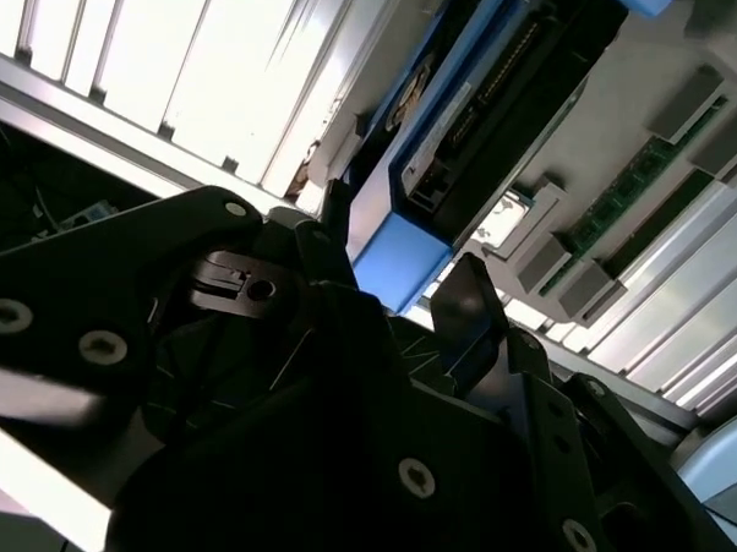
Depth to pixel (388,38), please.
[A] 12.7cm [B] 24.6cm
B
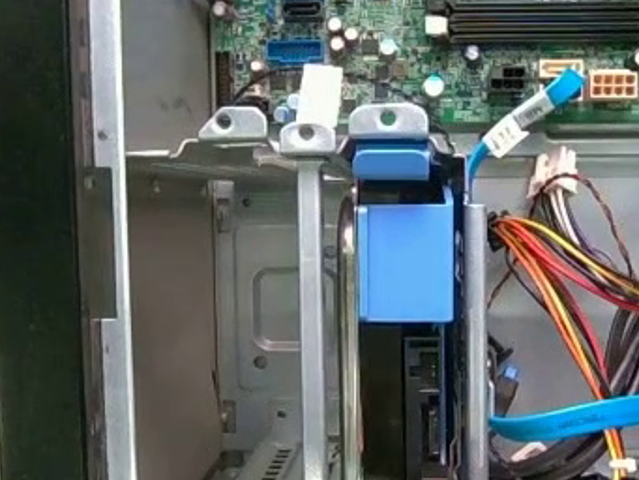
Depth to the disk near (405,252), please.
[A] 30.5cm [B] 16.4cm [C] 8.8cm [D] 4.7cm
B
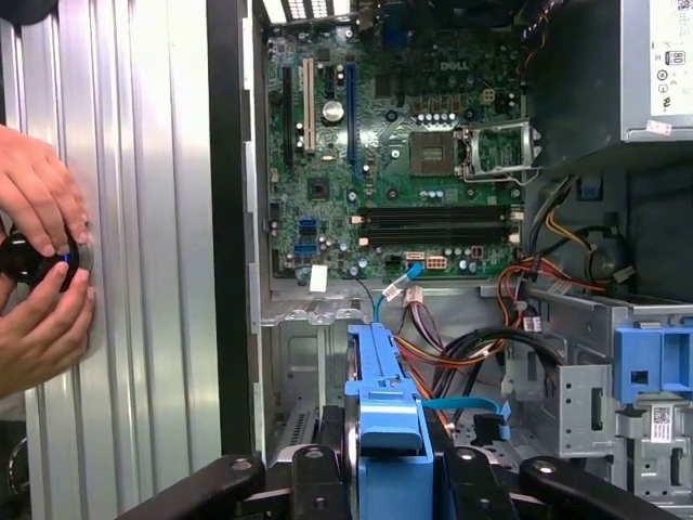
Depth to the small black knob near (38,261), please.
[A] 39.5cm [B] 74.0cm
A
